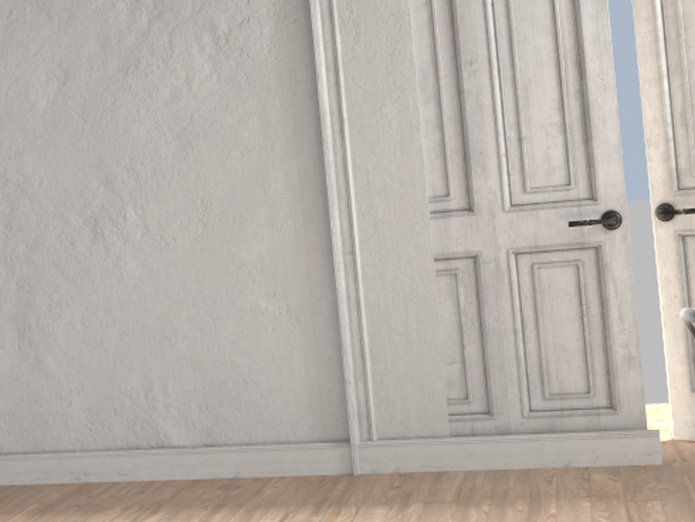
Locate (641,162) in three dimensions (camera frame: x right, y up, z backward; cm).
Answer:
(1028, 350, -4560)

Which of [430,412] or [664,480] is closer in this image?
[664,480]

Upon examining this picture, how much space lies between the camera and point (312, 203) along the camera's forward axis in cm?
541

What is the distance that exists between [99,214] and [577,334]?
6.96 ft

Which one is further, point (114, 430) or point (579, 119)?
point (114, 430)

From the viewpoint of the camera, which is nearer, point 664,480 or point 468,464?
point 664,480

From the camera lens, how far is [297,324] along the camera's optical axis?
5458 mm

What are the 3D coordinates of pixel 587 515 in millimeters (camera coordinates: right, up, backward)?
(826, -881, -4530)

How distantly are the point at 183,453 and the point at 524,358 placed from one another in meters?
1.53

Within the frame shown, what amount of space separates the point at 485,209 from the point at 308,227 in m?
0.75

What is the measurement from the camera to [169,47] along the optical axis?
215 inches

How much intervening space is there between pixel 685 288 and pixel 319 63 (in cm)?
183

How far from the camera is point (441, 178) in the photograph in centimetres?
535

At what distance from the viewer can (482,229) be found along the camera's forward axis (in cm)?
532

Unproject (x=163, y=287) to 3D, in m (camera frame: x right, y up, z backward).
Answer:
(-0.81, -0.12, -5.54)

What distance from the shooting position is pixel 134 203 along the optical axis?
5542 mm

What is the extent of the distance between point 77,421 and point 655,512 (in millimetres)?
2551

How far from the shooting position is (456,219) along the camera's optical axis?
533 centimetres

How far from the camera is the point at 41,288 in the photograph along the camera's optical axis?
5638 millimetres

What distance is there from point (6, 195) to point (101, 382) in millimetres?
962

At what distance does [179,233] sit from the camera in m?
5.52
